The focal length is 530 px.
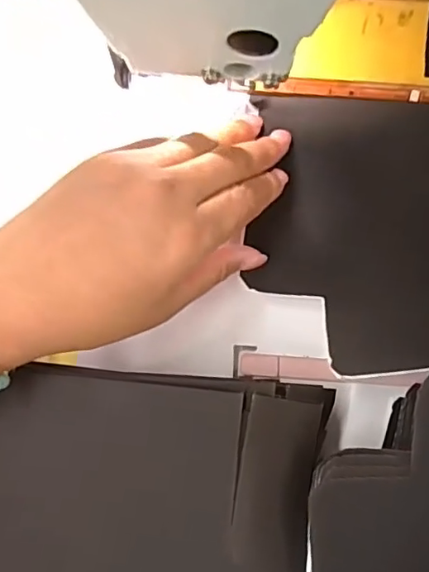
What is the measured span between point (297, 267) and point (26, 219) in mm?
131

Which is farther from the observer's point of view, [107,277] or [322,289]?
[322,289]

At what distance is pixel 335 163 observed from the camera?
29.4 cm

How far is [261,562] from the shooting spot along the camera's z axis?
225mm

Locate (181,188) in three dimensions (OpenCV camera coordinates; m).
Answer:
(-0.013, -0.039, 0.236)

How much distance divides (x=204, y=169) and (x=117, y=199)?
1.65 inches

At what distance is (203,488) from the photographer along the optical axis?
0.233 m

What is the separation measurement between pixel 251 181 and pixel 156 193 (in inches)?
2.18

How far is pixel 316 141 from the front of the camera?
29.9cm

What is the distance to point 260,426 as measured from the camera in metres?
0.235

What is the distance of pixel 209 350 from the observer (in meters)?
0.300

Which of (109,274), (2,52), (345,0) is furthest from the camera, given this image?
(2,52)

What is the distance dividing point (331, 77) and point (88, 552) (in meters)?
0.274

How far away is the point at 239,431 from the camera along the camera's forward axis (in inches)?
9.21

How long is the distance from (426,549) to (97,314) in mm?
182

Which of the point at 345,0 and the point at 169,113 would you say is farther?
the point at 169,113

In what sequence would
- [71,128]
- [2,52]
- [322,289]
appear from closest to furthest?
1. [322,289]
2. [2,52]
3. [71,128]

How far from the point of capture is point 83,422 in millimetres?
243

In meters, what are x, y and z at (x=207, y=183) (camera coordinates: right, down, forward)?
(-0.002, -0.043, 0.245)

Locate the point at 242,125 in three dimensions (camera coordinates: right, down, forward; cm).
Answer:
(1.6, -8.0, 29.2)

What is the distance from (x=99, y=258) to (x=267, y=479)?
122 mm

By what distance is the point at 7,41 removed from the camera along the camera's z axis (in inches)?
13.72

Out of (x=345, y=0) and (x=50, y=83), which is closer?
(x=345, y=0)
